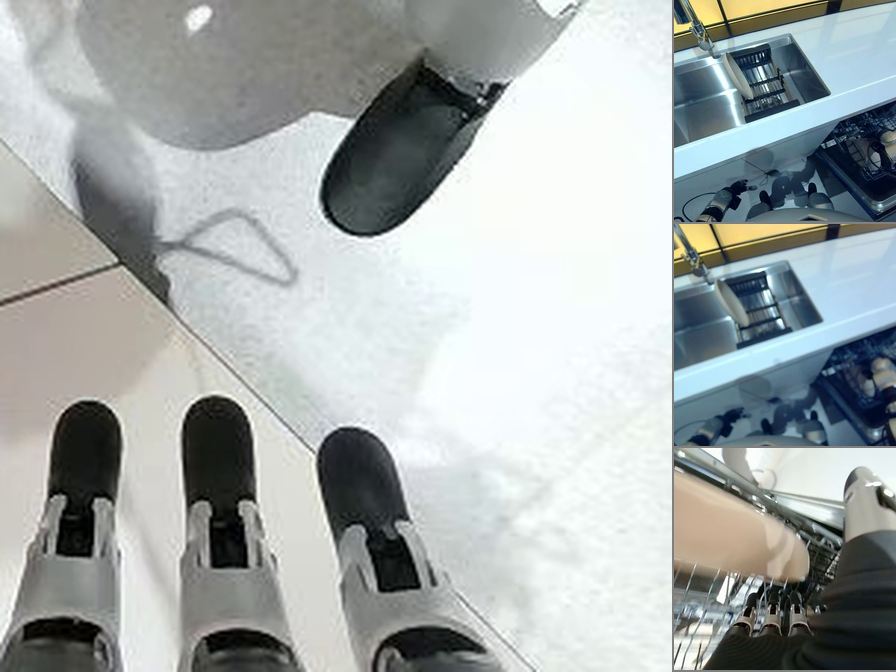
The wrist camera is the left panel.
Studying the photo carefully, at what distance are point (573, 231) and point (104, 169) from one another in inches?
12.11

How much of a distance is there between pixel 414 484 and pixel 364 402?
0.062 metres

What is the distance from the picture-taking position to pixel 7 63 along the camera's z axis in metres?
0.610

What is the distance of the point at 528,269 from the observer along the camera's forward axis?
2.108 feet

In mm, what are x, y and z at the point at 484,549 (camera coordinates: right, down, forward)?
(90, 136, 664)

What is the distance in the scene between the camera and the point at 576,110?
0.630m

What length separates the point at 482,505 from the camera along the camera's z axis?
0.660 m

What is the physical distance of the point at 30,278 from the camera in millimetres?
402

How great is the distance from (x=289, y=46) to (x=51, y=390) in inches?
14.30

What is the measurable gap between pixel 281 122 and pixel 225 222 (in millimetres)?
78

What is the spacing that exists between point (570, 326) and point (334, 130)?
19.4 cm

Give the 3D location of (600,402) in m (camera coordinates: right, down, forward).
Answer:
(0.159, 0.039, 0.654)

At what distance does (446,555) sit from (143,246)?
28.7cm

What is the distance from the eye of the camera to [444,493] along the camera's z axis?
0.658 m

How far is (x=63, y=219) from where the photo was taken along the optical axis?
509 millimetres

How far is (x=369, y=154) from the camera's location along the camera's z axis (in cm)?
60.4

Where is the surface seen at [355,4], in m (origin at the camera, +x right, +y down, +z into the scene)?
(0.012, -0.219, 0.615)

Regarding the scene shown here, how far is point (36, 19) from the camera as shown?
60.8cm
